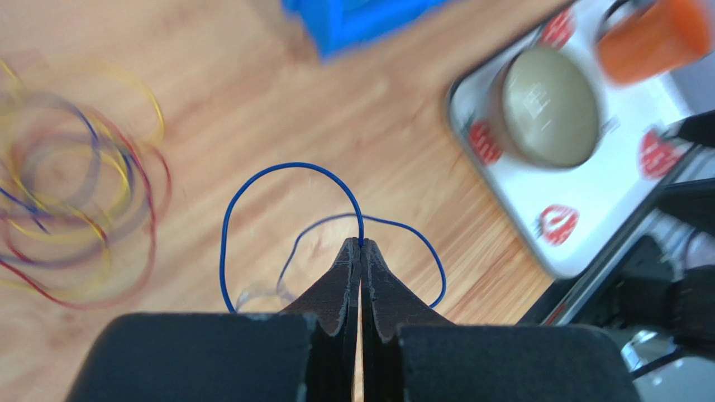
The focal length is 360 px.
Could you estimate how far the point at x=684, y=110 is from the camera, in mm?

524mm

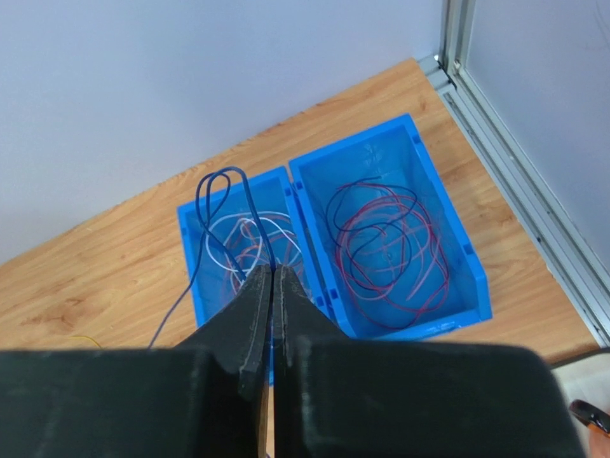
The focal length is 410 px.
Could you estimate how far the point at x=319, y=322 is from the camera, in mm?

92mm

